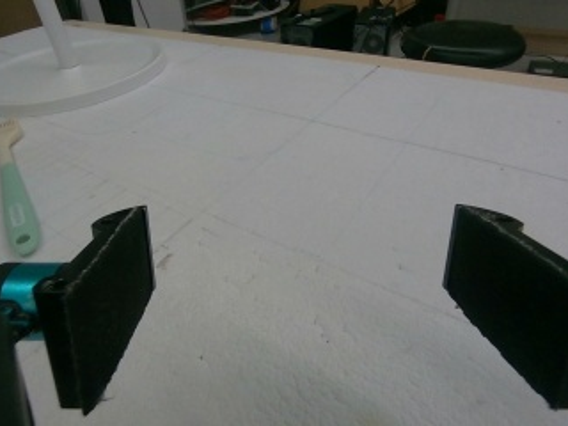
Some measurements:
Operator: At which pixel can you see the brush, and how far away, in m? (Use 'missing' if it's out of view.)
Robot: x=16, y=189, 0.237 meters
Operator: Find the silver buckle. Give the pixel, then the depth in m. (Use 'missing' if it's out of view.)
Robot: missing
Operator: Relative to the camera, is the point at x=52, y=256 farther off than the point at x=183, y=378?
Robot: yes
